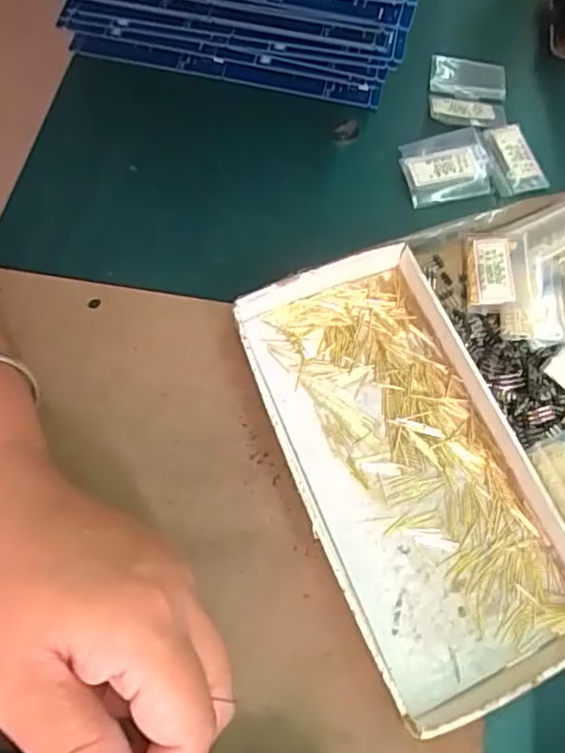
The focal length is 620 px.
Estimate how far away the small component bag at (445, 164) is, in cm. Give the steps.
Edges: (403, 176), (488, 157)
Real size ≈ 5.0 cm
Apparent size = √((488 - 403)² + (176 - 157)²) = 87 px
Depth = focal length · real size / apparent size = 620 · 5.0 / 87 = 35.6 cm
